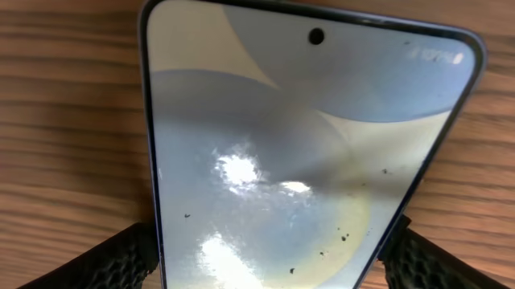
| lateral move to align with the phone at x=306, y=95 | Right 0.013 meters. |
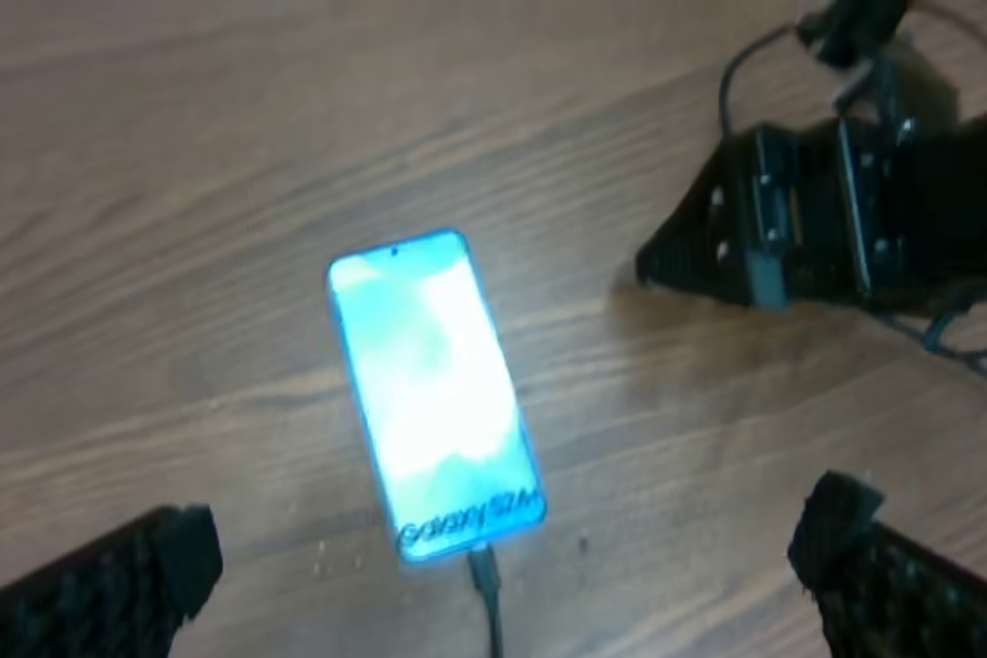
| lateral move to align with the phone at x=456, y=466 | Left 0.015 meters. |
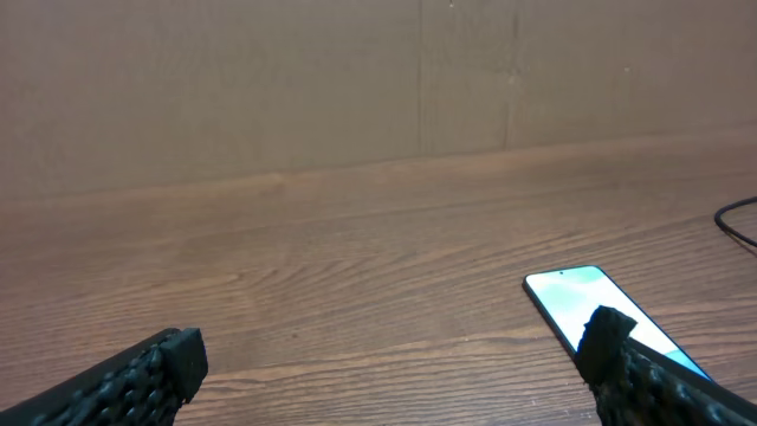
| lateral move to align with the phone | Right 0.167 meters. |
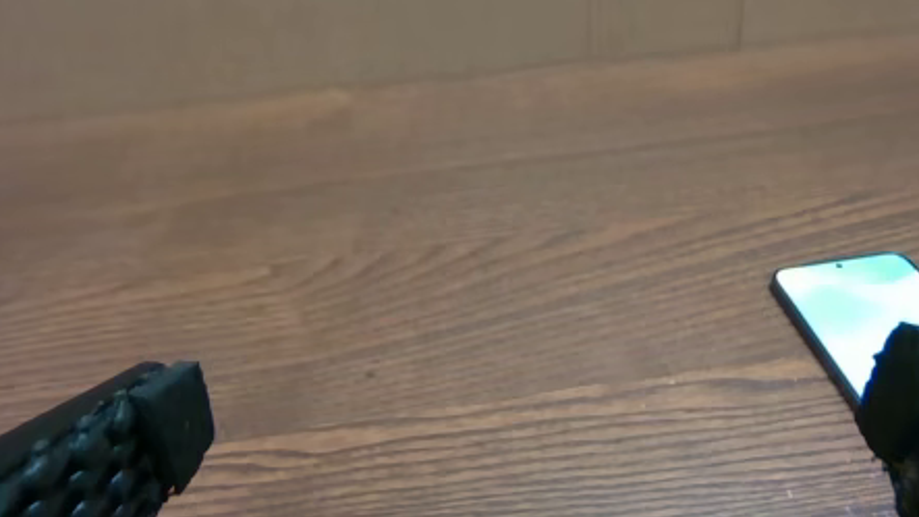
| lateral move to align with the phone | Right 0.167 meters. |
